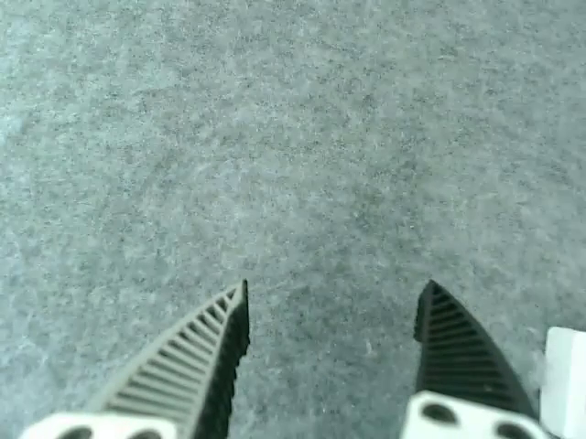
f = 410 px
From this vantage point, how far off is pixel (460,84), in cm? 25.8
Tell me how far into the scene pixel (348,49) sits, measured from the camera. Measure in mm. 255
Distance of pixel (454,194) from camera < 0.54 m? Yep.
